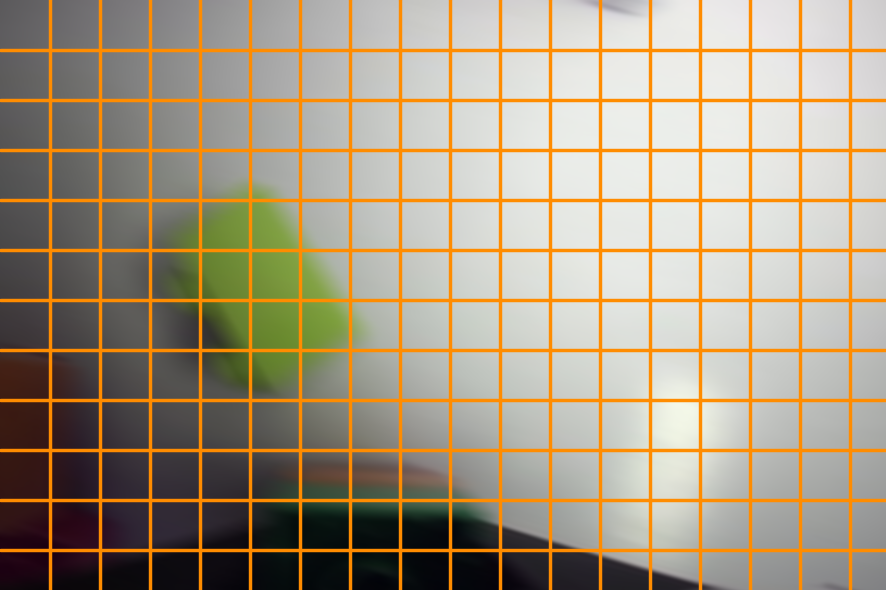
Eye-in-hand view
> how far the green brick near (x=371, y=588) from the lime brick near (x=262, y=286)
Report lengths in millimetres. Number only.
53
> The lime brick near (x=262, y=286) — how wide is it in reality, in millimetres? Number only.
19
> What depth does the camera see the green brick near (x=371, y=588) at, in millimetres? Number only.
91
